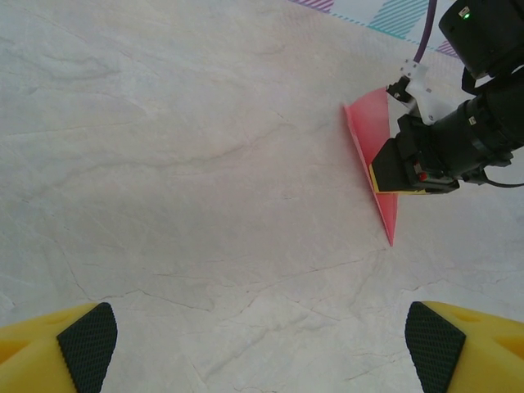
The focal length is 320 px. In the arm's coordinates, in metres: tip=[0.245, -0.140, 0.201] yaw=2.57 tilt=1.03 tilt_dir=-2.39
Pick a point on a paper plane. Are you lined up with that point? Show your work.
Paper plane: pixel (372, 139)
Spot straight below the gripper: (167, 359)
Offset right in the picture: about 0.216 m
Offset up in the picture: about 0.251 m
Picture right, in the arm's axes = (cos(yaw), sin(yaw)) = (cos(2.57), sin(2.57)) = (-0.841, 0.541)
Picture up, in the arm's axes = (-sin(yaw), cos(yaw)) = (-0.541, -0.841)
Move = offset right * picture right + offset up * picture up = 0.216 * (-0.841, 0.541) + 0.251 * (-0.541, -0.841) = (-0.317, -0.094) m
Goal = tip + move = (0.245, -0.140) + (-0.317, -0.094) = (-0.072, -0.234) m
Length of the move = sqrt((-0.317)^2 + (-0.094)^2) = 0.331 m
Lined up (within 0.02 m)? 0.331 >= 0.02, so no
